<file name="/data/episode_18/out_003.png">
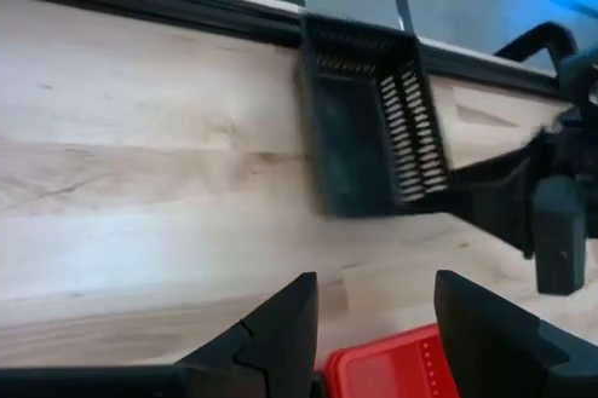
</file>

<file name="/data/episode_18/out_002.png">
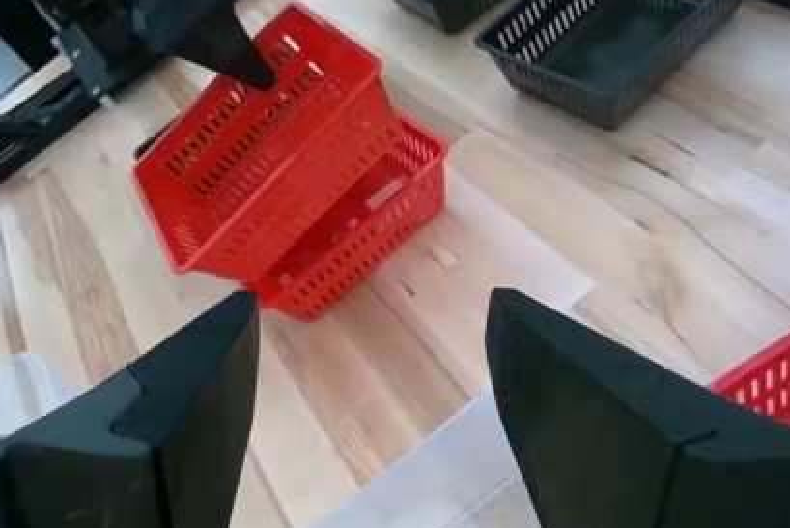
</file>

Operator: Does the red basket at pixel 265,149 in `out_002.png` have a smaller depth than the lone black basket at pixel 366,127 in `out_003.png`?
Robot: no
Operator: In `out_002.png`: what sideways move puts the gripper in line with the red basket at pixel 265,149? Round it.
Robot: left: 5 cm
